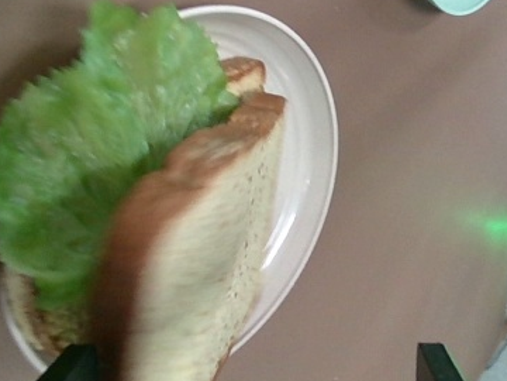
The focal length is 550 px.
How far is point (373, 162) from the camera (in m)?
0.426
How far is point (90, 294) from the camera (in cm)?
15.7
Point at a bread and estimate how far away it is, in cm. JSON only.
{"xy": [178, 287], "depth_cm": 15.9}
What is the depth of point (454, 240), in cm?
61.3
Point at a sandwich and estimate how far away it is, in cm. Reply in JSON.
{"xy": [134, 164], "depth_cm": 18.7}
